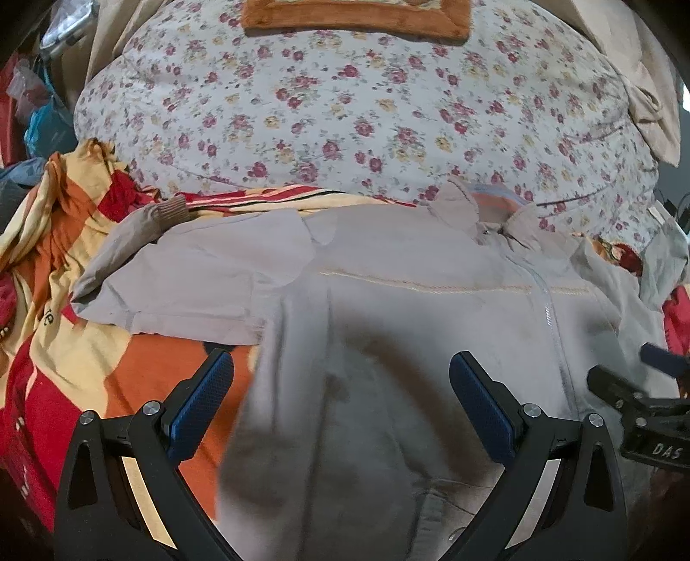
Can you tell how much farther the camera is from the spot at <166, 169> than from the patterned blanket at <142, 367>? Report lengths in millimetres. Format: JSON
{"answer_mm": 211}
From the camera, how far is the spot at <381, 365>? Report lengths in millimetres. Format: JSON
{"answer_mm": 148}
Can you tell me which is farther away, the spot at <254, 486> or the spot at <544, 156>? Format: JSON
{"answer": "spot at <544, 156>"}
What's the depth to the spot at <331, 291>? Report lengths in millimetres. Format: JSON
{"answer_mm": 182}
